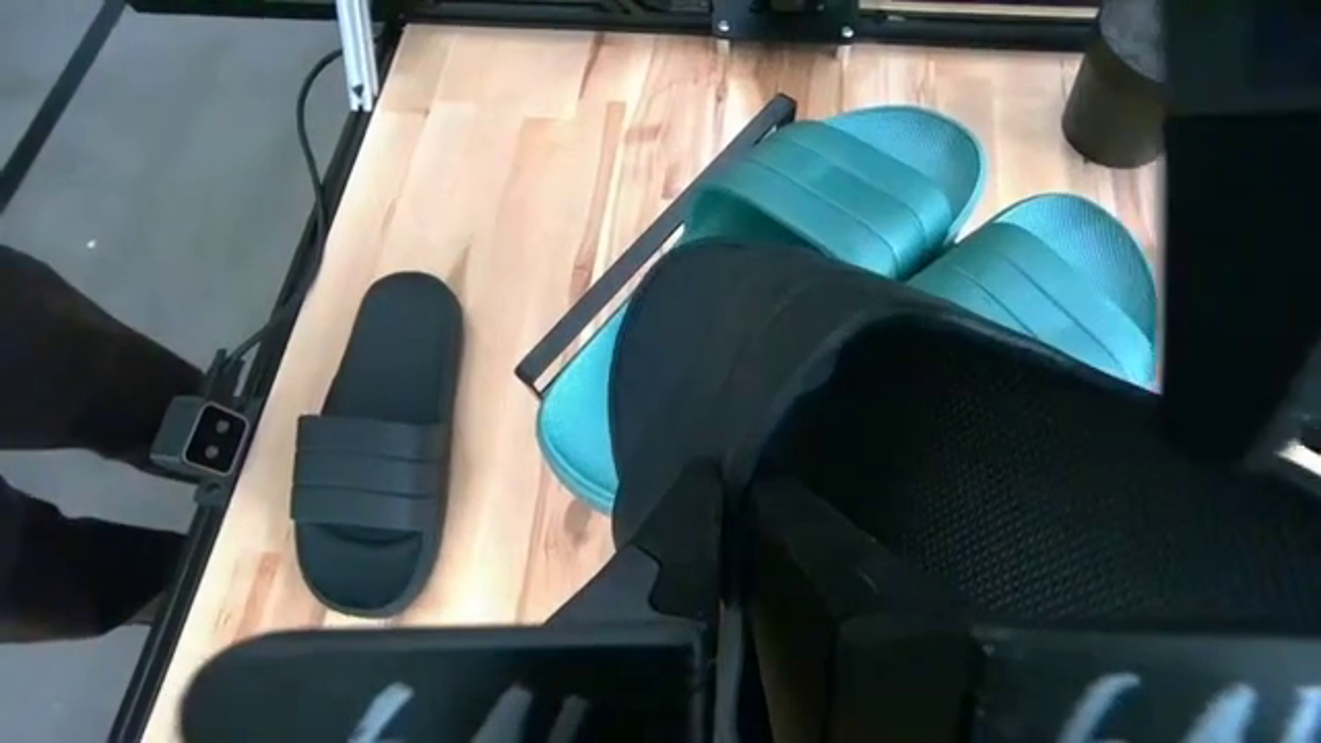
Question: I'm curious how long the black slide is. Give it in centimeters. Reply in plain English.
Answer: The estimate for the length of the black slide is 23.6 centimetres.

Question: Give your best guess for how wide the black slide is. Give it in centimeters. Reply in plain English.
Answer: The true width of the black slide is 9.3 centimetres.

